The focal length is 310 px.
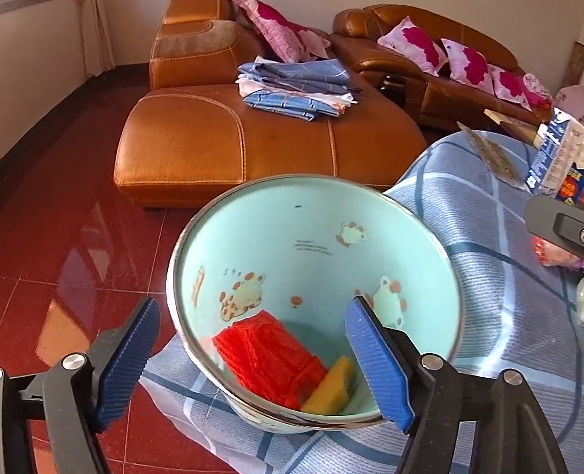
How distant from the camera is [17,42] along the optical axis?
0.90 m

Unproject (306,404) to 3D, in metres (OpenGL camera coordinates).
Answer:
(0.021, -0.188, -0.313)

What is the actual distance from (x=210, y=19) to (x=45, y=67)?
1.22 m

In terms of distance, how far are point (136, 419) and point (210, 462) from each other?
0.20m

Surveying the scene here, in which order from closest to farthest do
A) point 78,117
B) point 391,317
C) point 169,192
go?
point 391,317 → point 169,192 → point 78,117

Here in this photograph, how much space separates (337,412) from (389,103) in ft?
3.54

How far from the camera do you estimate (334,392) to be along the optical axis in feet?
1.04

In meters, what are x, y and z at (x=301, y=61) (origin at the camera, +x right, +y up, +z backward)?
(0.068, 0.844, -1.335)

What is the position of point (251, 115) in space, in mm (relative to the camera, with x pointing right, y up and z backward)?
(-113, 354, -849)

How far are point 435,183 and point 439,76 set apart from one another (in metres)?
2.09

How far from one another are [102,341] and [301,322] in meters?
0.36

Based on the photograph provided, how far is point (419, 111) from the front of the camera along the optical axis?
178.3 cm

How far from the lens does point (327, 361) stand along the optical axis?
0.39 metres

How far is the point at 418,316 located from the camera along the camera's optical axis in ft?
0.84

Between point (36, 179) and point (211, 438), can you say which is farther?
point (36, 179)

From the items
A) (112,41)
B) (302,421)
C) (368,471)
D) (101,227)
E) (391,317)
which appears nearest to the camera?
(302,421)

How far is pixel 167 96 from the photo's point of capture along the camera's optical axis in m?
0.88

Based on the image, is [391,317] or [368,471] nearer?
[368,471]

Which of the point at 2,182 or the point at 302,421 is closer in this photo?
the point at 302,421

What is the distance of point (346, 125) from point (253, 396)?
0.87 metres

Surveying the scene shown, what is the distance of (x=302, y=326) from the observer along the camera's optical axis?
419 mm

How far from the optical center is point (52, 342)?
634 millimetres

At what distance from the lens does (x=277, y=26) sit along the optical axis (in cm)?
117.6
